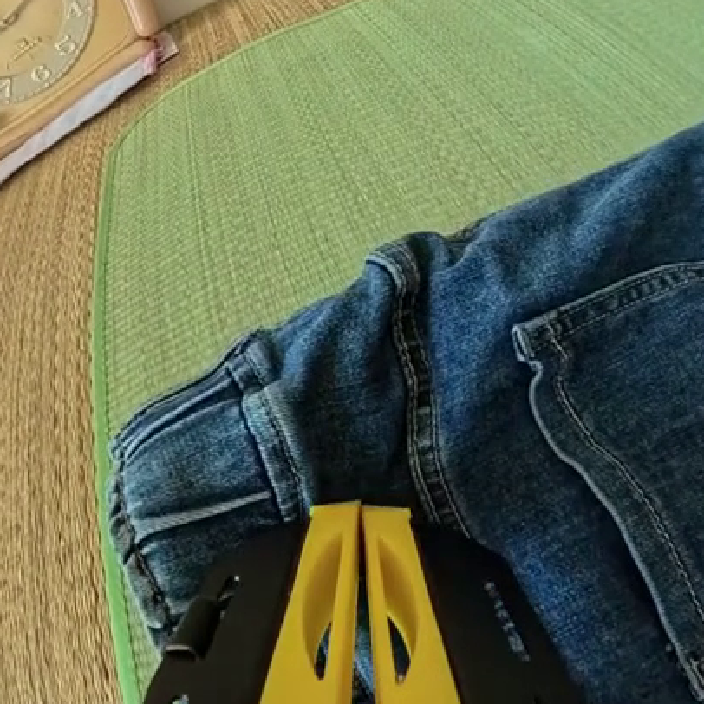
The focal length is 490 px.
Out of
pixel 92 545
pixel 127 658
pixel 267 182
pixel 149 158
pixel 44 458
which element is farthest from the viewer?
pixel 149 158

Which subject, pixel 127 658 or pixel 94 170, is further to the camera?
pixel 94 170

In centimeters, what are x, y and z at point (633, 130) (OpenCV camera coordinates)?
(25.1, -22.6, 40.8)

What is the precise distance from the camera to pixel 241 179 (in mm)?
505

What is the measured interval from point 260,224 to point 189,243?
2.99 inches

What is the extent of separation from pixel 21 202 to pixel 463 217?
0.71 m

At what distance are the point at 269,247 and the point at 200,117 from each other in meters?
0.31

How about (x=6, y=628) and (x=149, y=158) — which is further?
(x=149, y=158)

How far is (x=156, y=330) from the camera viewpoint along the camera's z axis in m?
0.42

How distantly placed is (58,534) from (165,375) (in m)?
0.16

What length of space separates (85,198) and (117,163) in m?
0.06

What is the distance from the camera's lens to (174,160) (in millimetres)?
576

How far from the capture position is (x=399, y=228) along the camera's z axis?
1.337 feet

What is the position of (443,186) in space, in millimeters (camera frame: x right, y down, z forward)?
(75, -146, 421)

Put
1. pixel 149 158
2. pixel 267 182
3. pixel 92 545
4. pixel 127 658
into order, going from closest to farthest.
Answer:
pixel 127 658 < pixel 92 545 < pixel 267 182 < pixel 149 158

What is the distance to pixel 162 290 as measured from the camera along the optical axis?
45.1cm

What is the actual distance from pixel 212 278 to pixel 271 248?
2.27 inches

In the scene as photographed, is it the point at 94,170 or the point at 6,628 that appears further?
the point at 94,170

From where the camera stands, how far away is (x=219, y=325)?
0.40 meters

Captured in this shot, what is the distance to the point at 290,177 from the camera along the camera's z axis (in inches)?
18.97

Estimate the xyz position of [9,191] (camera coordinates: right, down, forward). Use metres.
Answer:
(-0.591, -0.335, 0.760)

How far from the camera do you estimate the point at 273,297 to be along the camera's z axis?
15.78 inches

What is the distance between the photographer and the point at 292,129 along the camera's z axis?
0.53 meters
